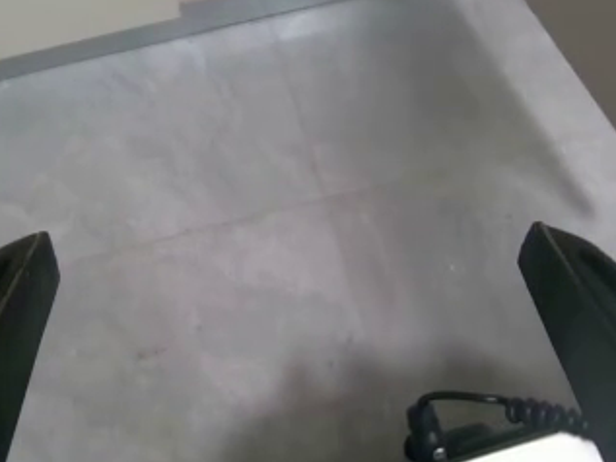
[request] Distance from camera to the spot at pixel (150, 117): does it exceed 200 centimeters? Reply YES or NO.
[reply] NO.
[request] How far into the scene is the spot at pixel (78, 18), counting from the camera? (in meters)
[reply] The spot at pixel (78, 18) sits about 0.656 meters away.
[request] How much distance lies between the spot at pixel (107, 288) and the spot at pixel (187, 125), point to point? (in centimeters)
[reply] Close to 22.6 centimeters.
